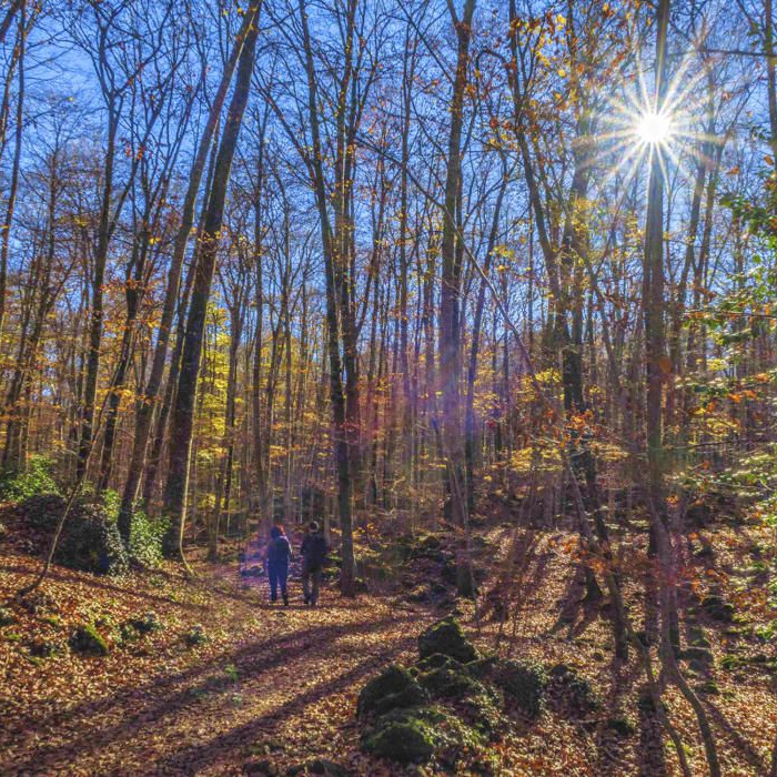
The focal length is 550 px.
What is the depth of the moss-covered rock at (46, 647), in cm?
594.1
